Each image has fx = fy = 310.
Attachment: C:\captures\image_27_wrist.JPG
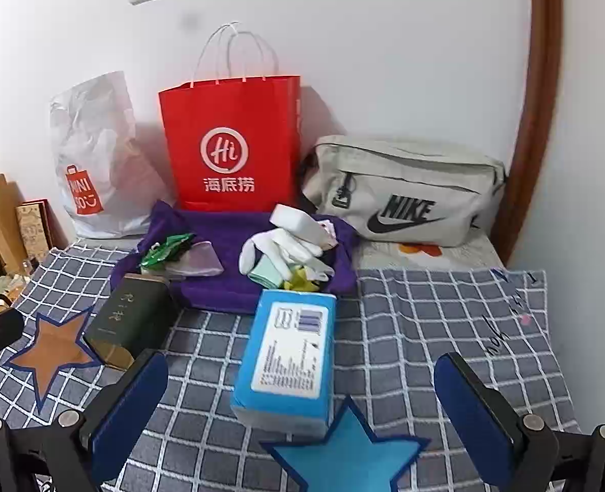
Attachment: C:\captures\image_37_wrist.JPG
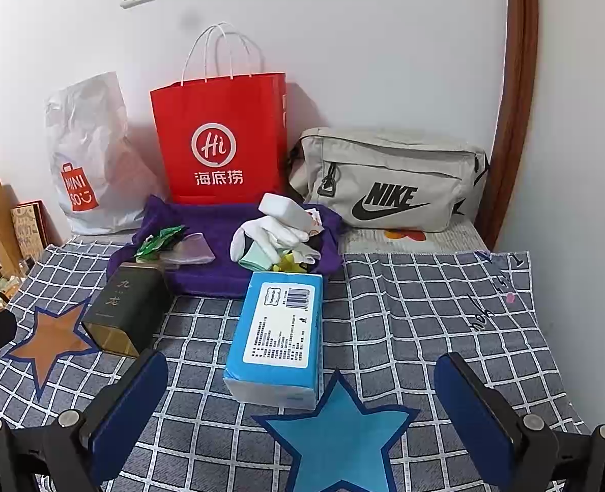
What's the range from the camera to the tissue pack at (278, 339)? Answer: approximately 12.1 inches
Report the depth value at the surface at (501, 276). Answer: approximately 18.0 inches
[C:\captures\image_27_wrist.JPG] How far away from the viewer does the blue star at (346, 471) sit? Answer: approximately 9.5 inches
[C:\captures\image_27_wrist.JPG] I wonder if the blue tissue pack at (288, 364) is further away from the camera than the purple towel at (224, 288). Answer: no
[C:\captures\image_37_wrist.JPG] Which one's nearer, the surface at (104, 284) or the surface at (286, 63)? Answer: the surface at (104, 284)
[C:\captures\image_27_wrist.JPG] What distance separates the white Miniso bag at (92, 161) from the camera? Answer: approximately 17.3 inches
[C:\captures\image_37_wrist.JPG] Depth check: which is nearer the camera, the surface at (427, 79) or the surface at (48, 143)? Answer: the surface at (48, 143)
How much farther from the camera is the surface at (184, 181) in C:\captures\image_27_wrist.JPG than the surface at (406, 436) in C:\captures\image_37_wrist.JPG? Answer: 11.6 inches
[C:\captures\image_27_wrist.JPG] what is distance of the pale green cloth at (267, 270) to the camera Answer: approximately 17.7 inches
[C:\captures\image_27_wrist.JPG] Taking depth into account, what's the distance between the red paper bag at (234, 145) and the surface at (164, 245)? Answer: approximately 8.1 inches
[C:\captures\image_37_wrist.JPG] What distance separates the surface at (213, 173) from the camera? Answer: approximately 22.0 inches
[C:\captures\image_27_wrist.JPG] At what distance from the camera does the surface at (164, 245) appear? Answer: approximately 19.6 inches
